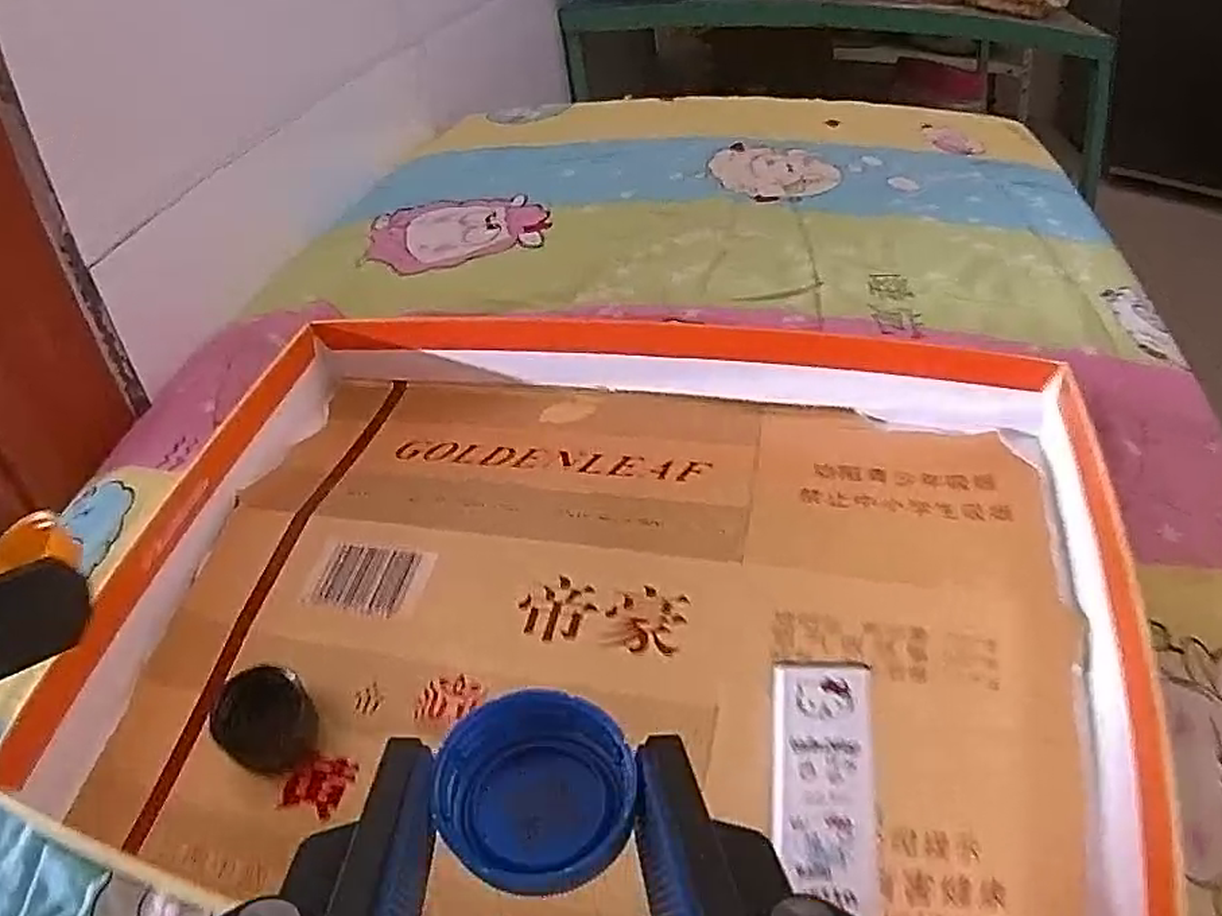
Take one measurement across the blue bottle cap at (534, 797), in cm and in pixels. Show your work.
Actual size ≈ 3.1 cm
Edge pixels: (523, 896), (547, 688)
Size in the image = √((547 - 523)² + (896 - 688)²) = 209 px
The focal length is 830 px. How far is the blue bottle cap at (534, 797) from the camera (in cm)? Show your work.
Distance = focal length × actual size / size in the image = 830 × 3.1 / 209 = 12.3 cm
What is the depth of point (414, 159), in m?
0.590
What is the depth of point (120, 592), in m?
0.244
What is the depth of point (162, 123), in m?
0.363
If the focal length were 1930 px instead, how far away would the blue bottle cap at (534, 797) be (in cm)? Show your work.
Distance = focal length × actual size / size in the image = 1930 × 3.1 / 209 = 28.6 cm
